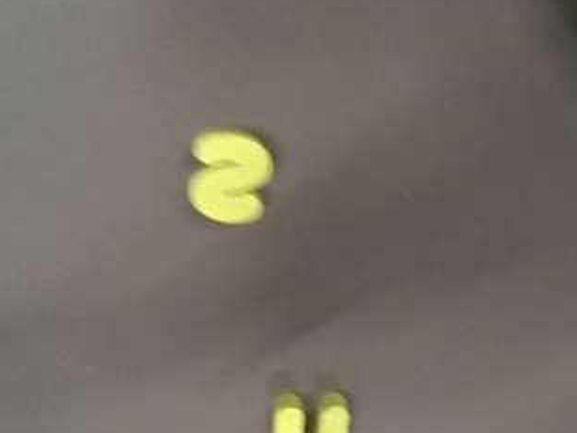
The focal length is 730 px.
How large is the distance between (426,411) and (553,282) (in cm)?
6.0

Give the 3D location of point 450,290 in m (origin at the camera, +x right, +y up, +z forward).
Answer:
(0.051, -0.023, 0.223)

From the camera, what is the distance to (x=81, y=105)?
0.20m

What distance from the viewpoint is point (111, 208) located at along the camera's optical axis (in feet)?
0.68

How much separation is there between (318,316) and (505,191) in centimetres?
6.8

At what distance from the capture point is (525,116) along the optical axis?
0.676 ft

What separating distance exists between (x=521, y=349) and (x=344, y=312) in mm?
63

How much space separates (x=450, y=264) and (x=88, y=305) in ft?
0.35

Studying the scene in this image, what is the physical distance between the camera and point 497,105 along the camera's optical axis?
0.20m

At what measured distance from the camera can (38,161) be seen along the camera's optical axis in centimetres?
20.0

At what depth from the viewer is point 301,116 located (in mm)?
201

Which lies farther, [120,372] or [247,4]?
[120,372]

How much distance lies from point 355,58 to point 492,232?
0.07 metres

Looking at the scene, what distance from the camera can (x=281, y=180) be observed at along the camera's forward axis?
0.21m

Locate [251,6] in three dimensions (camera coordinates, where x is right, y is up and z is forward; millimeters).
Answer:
(-9, 55, 191)

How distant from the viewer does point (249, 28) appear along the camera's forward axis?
0.19m

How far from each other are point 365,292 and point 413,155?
0.147ft

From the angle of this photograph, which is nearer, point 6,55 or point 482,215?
point 6,55

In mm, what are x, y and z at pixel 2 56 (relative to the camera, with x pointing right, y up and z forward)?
(-72, 40, 191)

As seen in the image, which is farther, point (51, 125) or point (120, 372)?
point (120, 372)

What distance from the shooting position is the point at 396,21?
0.20 m
